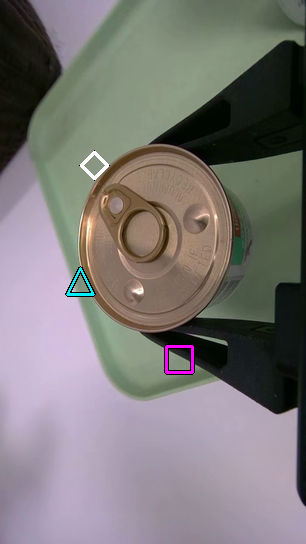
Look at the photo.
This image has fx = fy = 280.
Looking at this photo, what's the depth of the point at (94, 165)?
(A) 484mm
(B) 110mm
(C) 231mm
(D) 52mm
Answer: (C)
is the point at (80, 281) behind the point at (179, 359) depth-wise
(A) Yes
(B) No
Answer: (A)
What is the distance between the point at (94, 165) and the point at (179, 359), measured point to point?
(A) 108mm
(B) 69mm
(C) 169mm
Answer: (C)
